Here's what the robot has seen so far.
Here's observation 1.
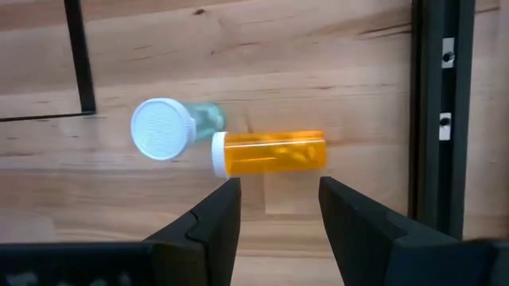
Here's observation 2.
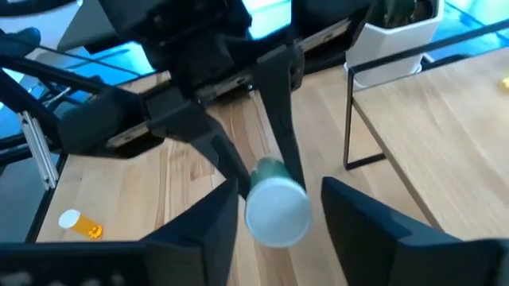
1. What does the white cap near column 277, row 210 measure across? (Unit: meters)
0.027 m
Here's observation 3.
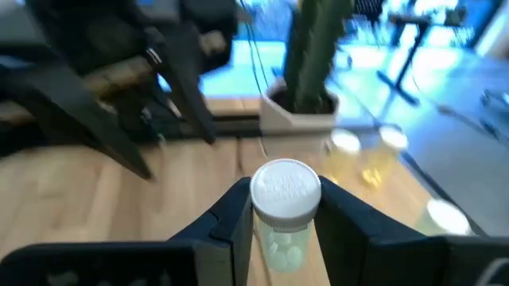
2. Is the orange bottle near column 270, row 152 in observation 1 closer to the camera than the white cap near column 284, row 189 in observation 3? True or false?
false
